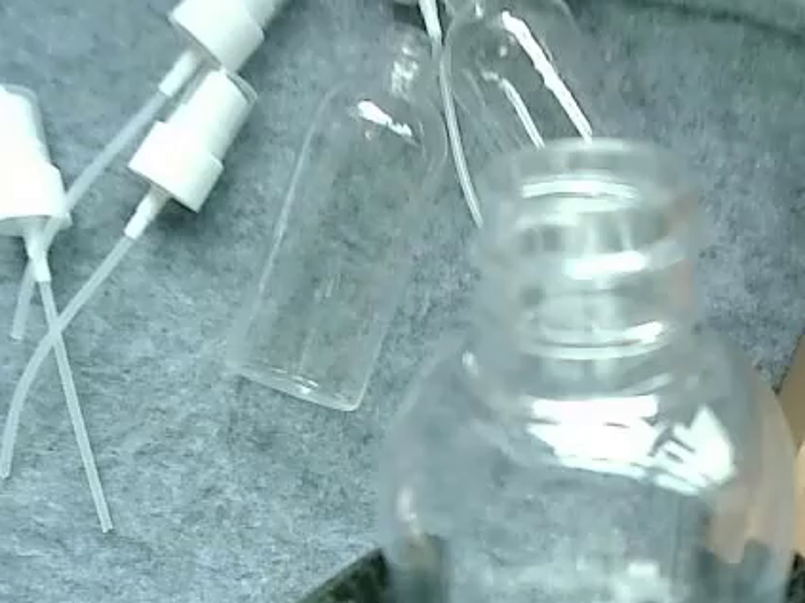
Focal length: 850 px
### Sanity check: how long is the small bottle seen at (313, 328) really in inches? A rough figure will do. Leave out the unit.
5

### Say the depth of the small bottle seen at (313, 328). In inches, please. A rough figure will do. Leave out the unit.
11

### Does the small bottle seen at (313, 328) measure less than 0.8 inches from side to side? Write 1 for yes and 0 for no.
0

